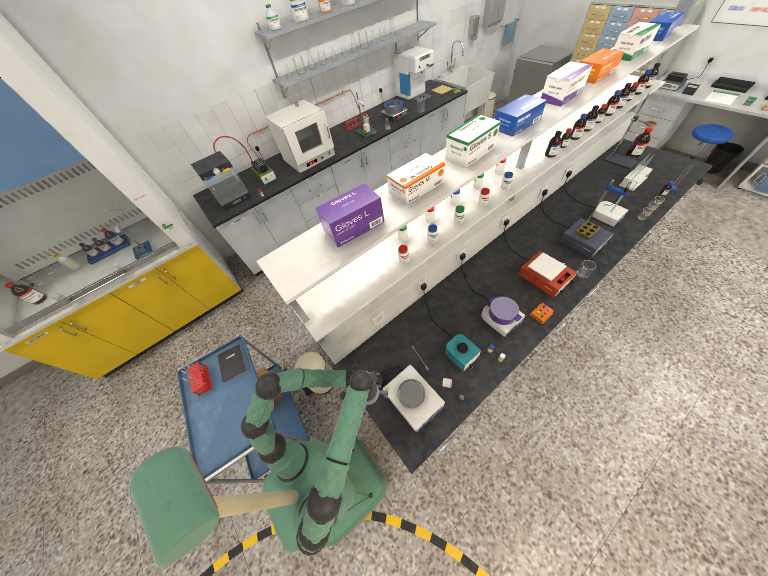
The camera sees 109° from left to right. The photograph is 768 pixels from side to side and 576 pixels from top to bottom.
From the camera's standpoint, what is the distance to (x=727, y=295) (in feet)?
7.980

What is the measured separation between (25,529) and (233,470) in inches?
62.81

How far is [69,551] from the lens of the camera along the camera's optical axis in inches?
76.91

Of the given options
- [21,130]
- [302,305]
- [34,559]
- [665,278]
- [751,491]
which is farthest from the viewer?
[665,278]

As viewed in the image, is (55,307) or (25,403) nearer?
(55,307)

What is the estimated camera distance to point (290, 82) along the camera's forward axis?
2.576m

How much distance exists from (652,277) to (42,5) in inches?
200.58

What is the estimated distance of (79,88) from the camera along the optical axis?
1.997m

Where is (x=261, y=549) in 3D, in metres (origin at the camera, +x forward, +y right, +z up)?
(1.832, -0.822, -1.754)

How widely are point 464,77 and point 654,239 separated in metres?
3.269

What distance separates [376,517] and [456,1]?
213.37 inches

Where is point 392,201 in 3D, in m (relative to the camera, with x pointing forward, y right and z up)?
(1.177, 0.037, 0.373)

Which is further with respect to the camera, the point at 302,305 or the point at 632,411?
the point at 632,411

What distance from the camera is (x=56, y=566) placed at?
1914 millimetres

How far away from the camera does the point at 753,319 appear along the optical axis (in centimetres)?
228.9

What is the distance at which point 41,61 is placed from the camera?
1.758 m

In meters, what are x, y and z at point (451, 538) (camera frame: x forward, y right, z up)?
(1.750, 0.432, -1.605)

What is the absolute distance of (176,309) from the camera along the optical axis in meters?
2.684

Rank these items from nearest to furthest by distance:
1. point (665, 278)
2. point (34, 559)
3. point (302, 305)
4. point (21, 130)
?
point (302, 305) → point (21, 130) → point (34, 559) → point (665, 278)

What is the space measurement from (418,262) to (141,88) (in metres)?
2.698

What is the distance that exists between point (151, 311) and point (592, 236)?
11.995 ft

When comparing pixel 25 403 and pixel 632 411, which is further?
pixel 25 403

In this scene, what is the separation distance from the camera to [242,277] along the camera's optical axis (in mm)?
3275
